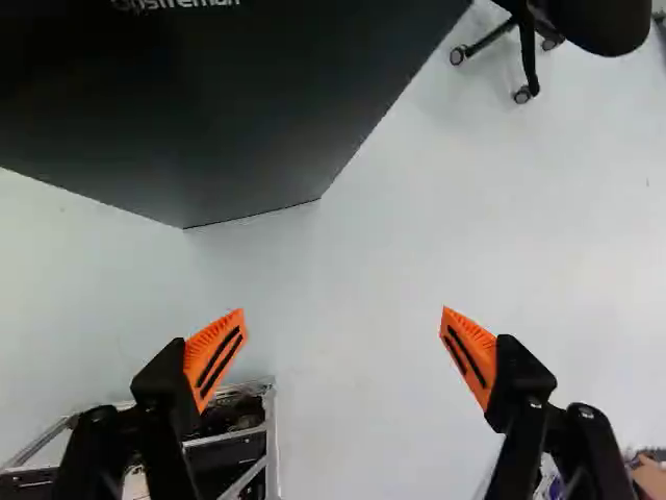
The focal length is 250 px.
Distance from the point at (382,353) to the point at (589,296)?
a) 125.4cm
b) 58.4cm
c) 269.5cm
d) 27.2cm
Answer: a) 125.4cm
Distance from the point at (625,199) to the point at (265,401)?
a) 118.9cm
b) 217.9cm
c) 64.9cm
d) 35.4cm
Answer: b) 217.9cm
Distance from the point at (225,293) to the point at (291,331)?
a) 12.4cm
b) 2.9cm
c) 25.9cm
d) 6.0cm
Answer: c) 25.9cm
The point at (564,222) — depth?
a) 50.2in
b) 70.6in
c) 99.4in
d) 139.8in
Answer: a) 50.2in
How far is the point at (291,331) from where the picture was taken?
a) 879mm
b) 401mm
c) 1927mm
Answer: a) 879mm
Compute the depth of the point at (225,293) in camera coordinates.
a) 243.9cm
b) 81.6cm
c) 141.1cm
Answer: b) 81.6cm
